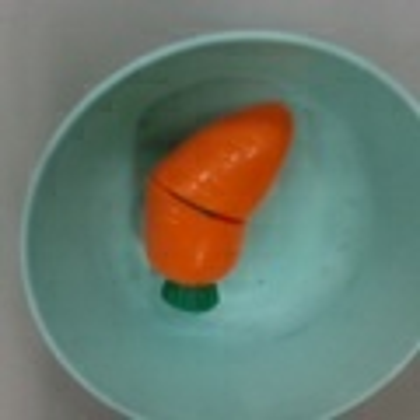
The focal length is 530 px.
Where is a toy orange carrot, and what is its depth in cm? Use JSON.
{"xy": [201, 197], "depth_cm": 16.2}
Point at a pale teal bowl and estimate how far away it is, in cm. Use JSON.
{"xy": [320, 309], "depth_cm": 20.4}
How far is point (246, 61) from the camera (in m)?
0.158
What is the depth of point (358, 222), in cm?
19.8
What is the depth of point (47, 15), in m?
0.180
